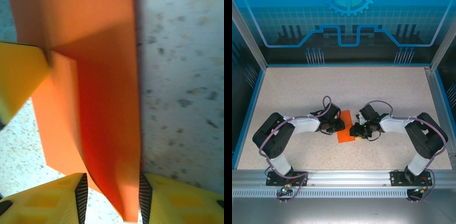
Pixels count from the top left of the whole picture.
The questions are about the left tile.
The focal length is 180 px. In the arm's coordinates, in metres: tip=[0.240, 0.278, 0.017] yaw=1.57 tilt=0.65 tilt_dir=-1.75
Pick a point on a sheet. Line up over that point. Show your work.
Sheet: pixel (104, 93)
Going straight down, the gripper lands at: (121, 173)
Gap right in the image ~ -0.010 m
Gap up in the image ~ 0.043 m
Image right, in the arm's axes = (cos(yaw), sin(yaw)) = (cos(1.57), sin(1.57)) = (0.001, 1.000)
Image up, in the arm's axes = (-sin(yaw), cos(yaw)) = (-1.000, 0.001)
Move = gap right * image right + gap up * image up = -0.010 * (0.001, 1.000) + 0.043 * (-1.000, 0.001) = (-0.043, -0.010) m
New position = tip + move = (0.240, 0.278) + (-0.043, -0.010) = (0.197, 0.268) m
Distance to move = sqrt((-0.043)**2 + (-0.010)**2) = 0.044 m
Lined up already (within 0.02 m)? 0.044 >= 0.02, so no
